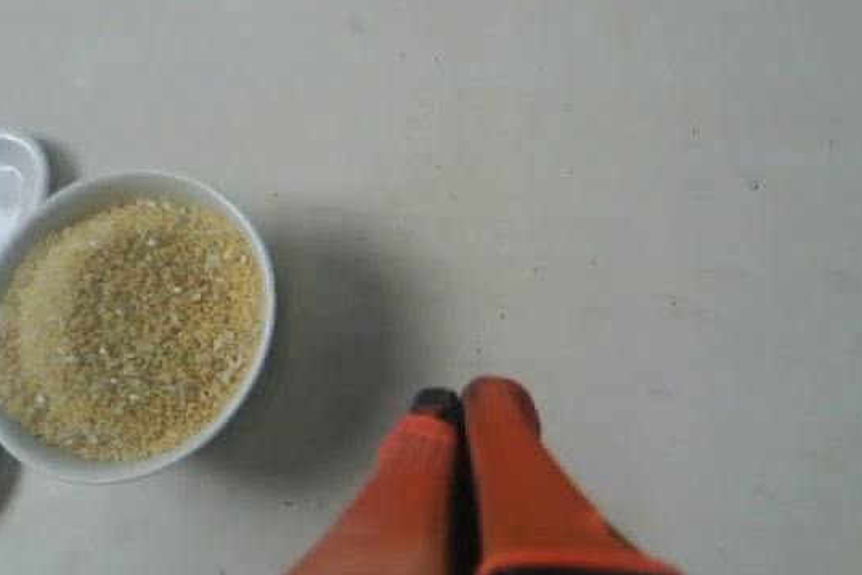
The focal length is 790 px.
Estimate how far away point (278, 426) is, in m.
0.351
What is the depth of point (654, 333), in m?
0.342
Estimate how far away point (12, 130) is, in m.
0.399
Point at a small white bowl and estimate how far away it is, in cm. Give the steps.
Location: (89, 196)
Opposite edges: (123, 174), (123, 481)
Size in the image = 481 - 174 = 307 px
True size ≈ 12.4 cm
Depth = focal length * true size / size in the image = 790 * 12.4 / 307 = 31.9 cm
